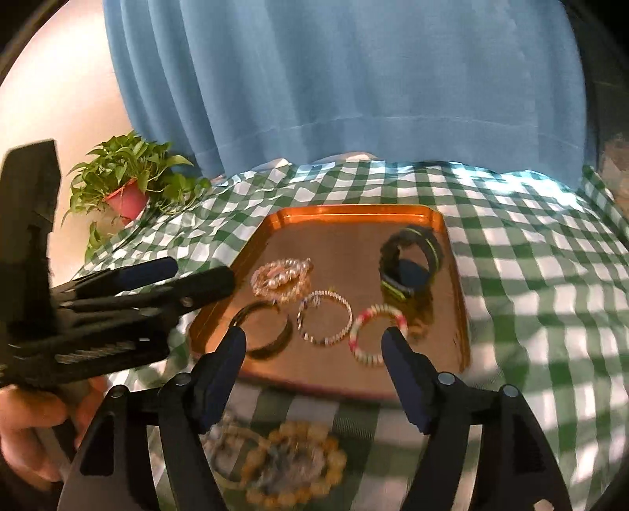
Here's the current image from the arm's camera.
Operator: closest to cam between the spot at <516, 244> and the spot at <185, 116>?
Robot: the spot at <516, 244>
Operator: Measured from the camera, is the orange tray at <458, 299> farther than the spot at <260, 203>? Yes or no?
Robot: no
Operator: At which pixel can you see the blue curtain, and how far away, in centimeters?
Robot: <354, 79>, 37.1 cm
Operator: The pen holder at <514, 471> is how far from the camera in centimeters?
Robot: The camera can't see the pen holder from here.
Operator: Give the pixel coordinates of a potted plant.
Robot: <126, 189>
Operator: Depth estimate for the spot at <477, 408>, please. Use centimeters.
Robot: 5.7 cm
